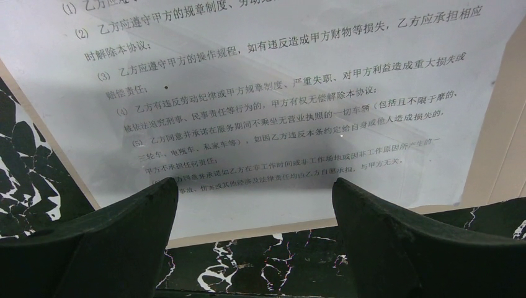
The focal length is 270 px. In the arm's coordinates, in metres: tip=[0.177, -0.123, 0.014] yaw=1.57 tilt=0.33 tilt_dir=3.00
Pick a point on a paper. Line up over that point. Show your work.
Paper: pixel (256, 99)
Spot straight below the gripper: (253, 182)
Error right in the image ~ 0.001 m
Error up in the image ~ 0.049 m
Image right, in the arm's axes = (cos(yaw), sin(yaw)) = (cos(1.57), sin(1.57)) = (0.001, 1.000)
Image up, in the arm's axes = (-sin(yaw), cos(yaw)) = (-1.000, 0.001)
Move = error right * image right + error up * image up = 0.001 * (0.001, 1.000) + 0.049 * (-1.000, 0.001) = (-0.049, 0.001) m
Goal = tip + move = (0.177, -0.123) + (-0.049, 0.001) = (0.128, -0.122) m
Distance to move = sqrt((-0.049)**2 + 0.001**2) = 0.049 m
Lined up before moving (within 0.02 m)? 0.049 >= 0.02, so no
